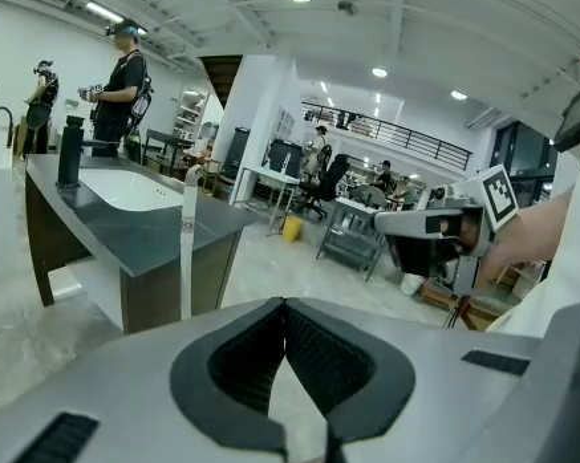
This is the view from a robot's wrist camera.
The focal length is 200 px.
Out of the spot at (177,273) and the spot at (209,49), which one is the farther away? spot at (209,49)
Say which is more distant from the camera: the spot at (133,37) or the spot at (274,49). spot at (274,49)
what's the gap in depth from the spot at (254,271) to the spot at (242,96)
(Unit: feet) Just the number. 3.9
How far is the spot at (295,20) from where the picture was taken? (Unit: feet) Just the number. 6.0
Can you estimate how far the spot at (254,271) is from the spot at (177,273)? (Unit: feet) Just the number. 4.4
